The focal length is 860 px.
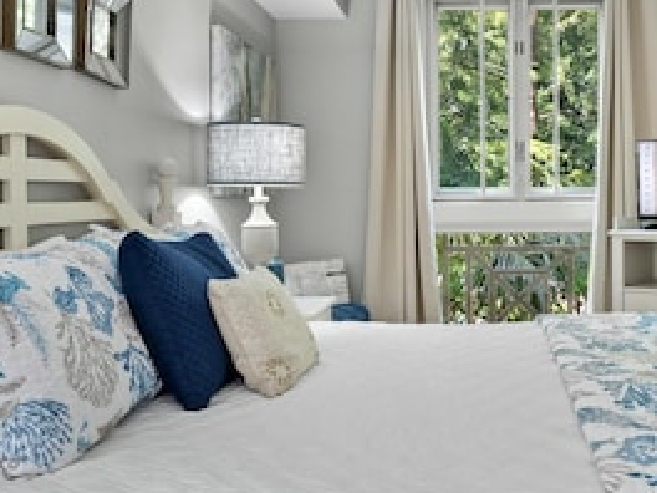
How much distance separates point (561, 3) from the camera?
15.0ft

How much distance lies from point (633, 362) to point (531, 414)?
21.0 inches

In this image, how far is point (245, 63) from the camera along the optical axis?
13.4ft

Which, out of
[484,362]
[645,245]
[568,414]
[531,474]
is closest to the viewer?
[531,474]

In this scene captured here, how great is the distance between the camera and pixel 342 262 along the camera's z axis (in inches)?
183

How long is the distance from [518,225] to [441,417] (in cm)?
304

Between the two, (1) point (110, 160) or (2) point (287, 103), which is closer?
(1) point (110, 160)

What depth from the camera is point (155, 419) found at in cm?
180

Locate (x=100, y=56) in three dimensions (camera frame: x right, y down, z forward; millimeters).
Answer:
(-660, -568, 2670)

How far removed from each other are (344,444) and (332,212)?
10.6 ft

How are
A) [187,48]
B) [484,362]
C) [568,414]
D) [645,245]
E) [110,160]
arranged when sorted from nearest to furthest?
[568,414] < [484,362] < [110,160] < [187,48] < [645,245]

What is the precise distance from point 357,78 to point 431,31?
500mm

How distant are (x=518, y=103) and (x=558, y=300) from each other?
1121 mm

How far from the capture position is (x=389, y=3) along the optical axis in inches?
175

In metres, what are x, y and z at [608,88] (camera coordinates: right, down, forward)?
(1.46, -0.83, 4.28)

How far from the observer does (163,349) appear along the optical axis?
1.90 metres

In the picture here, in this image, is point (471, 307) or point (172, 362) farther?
point (471, 307)

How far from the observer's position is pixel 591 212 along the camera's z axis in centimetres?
453

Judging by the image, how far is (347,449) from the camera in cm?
155

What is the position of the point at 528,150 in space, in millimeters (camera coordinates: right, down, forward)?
(1123, -536, 4660)

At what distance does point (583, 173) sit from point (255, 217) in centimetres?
198

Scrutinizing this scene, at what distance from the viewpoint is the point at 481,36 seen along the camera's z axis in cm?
470

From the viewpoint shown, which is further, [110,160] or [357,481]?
[110,160]
